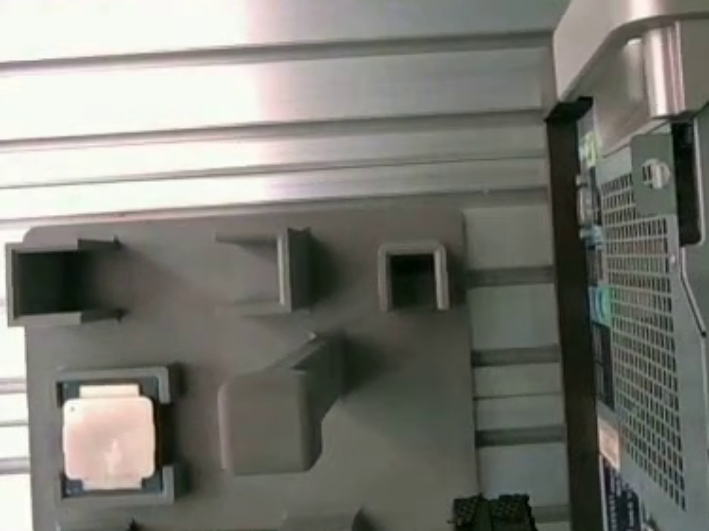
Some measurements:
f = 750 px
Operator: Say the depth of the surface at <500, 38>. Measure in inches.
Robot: 14.5 inches.
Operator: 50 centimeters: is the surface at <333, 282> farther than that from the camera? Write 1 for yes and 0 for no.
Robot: 0
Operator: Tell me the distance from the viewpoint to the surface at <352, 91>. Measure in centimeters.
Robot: 37.7 centimeters.
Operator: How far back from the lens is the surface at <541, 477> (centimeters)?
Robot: 36.9 centimeters.
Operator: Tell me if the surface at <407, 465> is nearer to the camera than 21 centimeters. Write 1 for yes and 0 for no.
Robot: 0
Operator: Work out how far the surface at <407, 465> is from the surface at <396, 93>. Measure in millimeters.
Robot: 184 millimeters.
